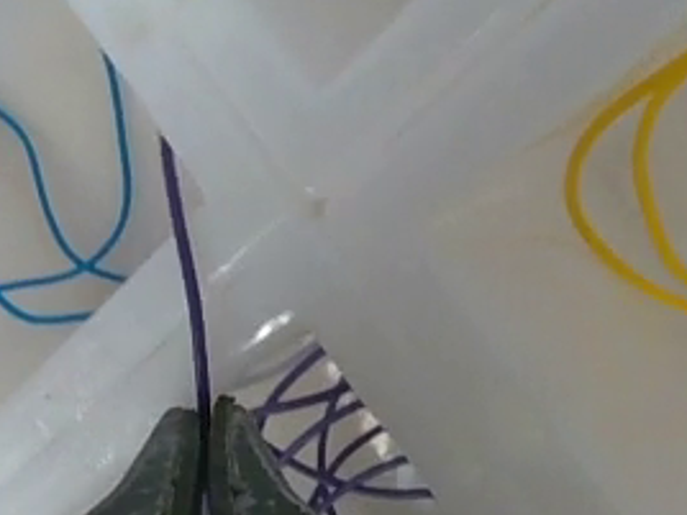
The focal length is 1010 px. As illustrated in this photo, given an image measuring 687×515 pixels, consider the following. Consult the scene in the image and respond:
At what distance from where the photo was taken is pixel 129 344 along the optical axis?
0.143 meters

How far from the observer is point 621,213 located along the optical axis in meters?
0.174

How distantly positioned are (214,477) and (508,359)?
3.6cm

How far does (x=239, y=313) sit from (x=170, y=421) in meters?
0.017

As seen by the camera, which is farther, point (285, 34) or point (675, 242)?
point (675, 242)

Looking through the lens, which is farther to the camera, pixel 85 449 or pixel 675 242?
pixel 675 242

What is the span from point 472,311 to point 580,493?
0.024 metres

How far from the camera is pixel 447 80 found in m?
0.116

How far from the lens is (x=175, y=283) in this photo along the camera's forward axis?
138 mm

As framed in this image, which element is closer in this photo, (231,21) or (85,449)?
(231,21)

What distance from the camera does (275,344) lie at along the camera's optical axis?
132 millimetres

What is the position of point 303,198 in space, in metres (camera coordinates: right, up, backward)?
(-0.005, 0.007, -0.126)

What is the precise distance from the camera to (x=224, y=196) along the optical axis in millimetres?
132

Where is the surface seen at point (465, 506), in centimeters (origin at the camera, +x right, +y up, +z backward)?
(1.5, -3.0, -12.4)

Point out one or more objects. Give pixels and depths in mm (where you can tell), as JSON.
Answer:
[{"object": "white divided tray", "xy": [516, 49], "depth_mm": 113}, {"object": "purple coil", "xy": [349, 447]}]

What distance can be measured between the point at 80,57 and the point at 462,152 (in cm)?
14.2

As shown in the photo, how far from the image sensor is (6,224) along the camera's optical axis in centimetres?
22.2

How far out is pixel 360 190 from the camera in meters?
0.123
